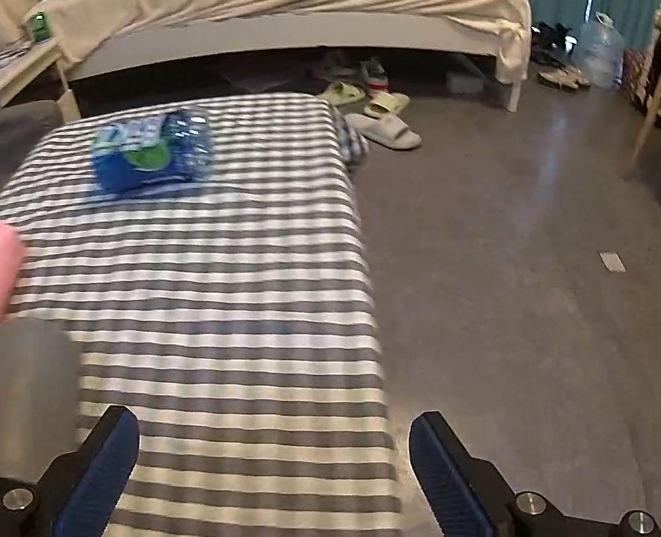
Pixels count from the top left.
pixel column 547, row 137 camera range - 159.0 centimeters
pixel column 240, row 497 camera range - 20.1 centimeters
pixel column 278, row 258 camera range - 32.4 centimeters
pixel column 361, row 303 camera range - 29.6 centimeters
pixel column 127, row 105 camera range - 165.1 centimeters
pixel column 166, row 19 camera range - 132.1 centimeters
